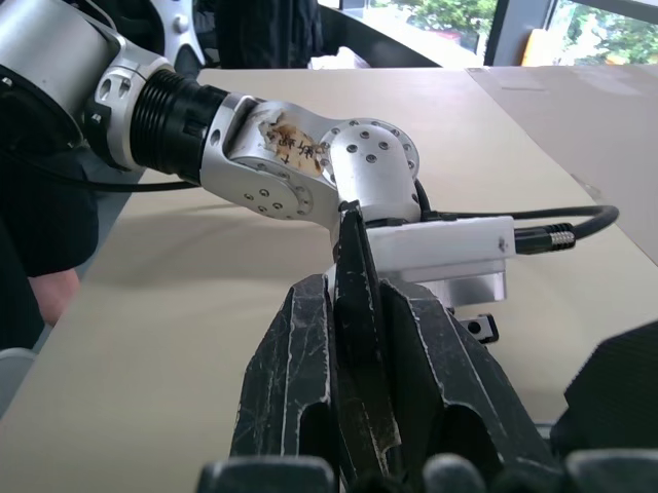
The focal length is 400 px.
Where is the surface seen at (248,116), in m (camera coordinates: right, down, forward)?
(-0.045, -0.071, 0.223)

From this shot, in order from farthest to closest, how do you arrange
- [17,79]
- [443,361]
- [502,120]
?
[502,120] > [17,79] > [443,361]

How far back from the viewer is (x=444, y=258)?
12.4 centimetres

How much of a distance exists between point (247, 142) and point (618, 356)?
18.5 centimetres

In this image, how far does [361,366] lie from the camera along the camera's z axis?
7.8cm

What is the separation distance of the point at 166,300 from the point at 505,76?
55.1 cm

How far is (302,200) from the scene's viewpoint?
0.224 metres

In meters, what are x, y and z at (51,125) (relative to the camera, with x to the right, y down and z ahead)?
(-0.146, -0.062, 0.211)

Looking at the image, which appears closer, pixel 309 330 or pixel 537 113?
pixel 309 330

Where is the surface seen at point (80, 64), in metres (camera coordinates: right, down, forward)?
(-0.131, -0.095, 0.210)

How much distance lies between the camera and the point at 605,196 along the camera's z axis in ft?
1.099

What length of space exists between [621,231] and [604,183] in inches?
2.91

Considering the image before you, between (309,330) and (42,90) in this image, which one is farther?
(42,90)

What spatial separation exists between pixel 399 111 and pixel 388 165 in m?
0.293

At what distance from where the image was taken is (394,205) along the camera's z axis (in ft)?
0.625

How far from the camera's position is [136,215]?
303 mm

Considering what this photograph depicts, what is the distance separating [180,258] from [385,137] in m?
0.155

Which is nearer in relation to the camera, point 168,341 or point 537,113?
point 168,341

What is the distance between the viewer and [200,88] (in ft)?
0.728

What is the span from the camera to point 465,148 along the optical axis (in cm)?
39.9

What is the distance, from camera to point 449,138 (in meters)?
0.415

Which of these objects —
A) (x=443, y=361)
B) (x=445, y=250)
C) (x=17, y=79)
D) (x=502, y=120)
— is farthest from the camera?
(x=502, y=120)

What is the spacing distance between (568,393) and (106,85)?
0.795ft
